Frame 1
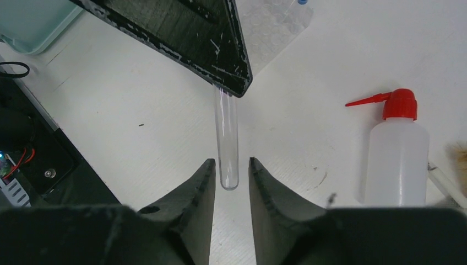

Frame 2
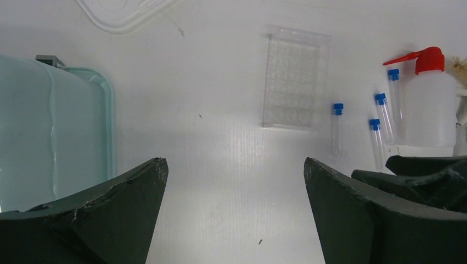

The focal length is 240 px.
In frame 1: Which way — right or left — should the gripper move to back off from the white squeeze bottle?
left

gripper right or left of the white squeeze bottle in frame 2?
left

